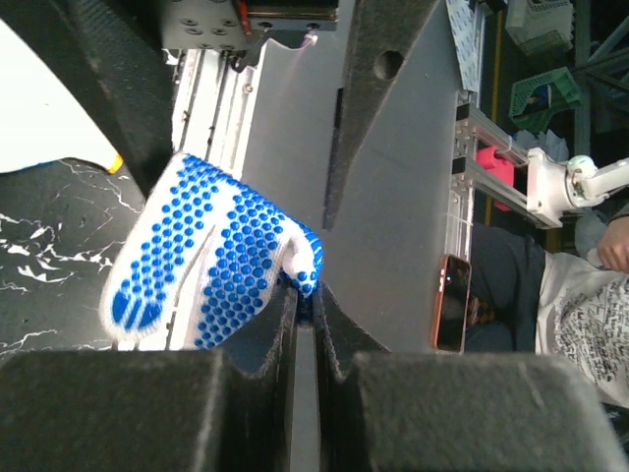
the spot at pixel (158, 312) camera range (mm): 129
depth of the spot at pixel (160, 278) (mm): 129
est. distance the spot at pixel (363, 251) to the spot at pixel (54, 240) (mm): 379
